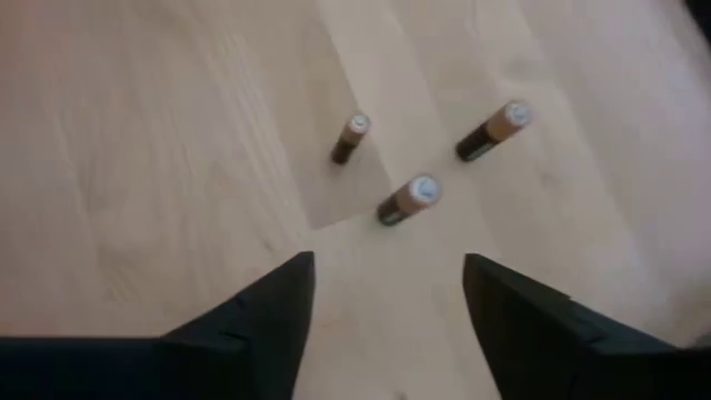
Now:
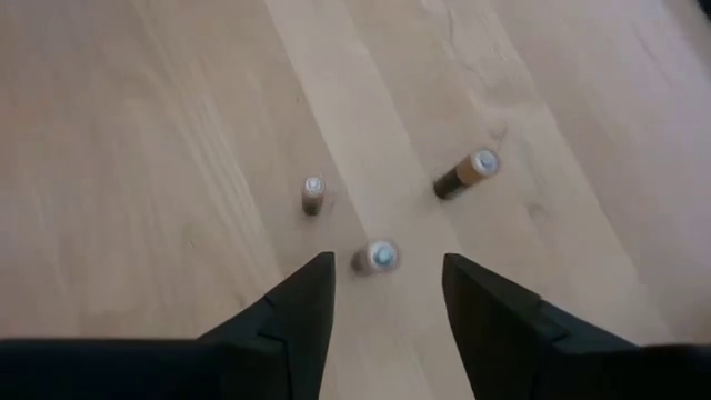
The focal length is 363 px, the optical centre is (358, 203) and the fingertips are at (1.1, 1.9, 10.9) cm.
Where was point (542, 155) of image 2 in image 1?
[554, 129]
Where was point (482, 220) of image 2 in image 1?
[500, 184]
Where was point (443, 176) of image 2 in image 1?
[468, 135]
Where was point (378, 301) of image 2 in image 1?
[403, 251]
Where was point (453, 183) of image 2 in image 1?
[479, 142]
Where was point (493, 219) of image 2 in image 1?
[510, 184]
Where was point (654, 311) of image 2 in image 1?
[656, 287]
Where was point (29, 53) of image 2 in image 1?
out of view
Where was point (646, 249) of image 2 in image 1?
[647, 228]
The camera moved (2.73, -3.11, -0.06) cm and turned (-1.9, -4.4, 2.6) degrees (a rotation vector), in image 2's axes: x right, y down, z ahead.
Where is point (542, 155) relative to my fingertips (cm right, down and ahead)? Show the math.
In image 1: (554, 129)
Lens distortion: small
With the camera's turn undone = (554, 129) rotated by (1.9, 4.4, -2.6) degrees = (589, 103)
Parallax in y = 103 - 155 = -52 px
Pixels from centre = 103 - 203 = -100 px
Depth = (focal length * move down - pixels from centre * move ahead) / parallax = (363 * (-3.11) - (-100) * (-0.06)) / (-52) = (-1128.93 - 6) / (-52) = -1134.93 / (-52) = 21.8 cm
Right of the camera = (x - centre x) * depth / focal length = (542 - 358) * 21.8 / 363 = 11.1 cm
Down from the camera = (y - centre y) * depth / focal length = (155 - 203) * 21.8 / 363 = -2.9 cm
From the fingertips = (right, down, depth) - fingertips = (11.1, -2.9, 21.8) - (1.1, 1.9, 10.9) = (10.0, -4.8, 10.9) cm
Is that point where the fingertips would close? no
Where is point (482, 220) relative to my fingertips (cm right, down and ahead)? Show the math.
In image 1: (500, 184)
Lens distortion: small
With the camera's turn undone = (500, 184) rotated by (1.9, 4.4, -2.6) degrees = (532, 164)
Parallax in y = 164 - 220 = -56 px
Pixels from centre = 164 - 203 = -39 px
Depth = (focal length * move down - pixels from centre * move ahead) / parallax = (363 * (-3.11) - (-39) * (-0.06)) / (-56) = (-1128.93 - 2.34) / (-56) = -1131.27 / (-56) = 20.2 cm
Right of the camera = (x - centre x) * depth / focal length = (482 - 358) * 20.2 / 363 = 6.9 cm
Down from the camera = (y - centre y) * depth / focal length = (220 - 203) * 20.2 / 363 = 0.9 cm
From the fingertips = (right, down, depth) - fingertips = (6.9, 0.9, 20.2) - (1.1, 1.9, 10.9) = (5.8, -1.0, 9.3) cm
Is that point where the fingertips would close? no
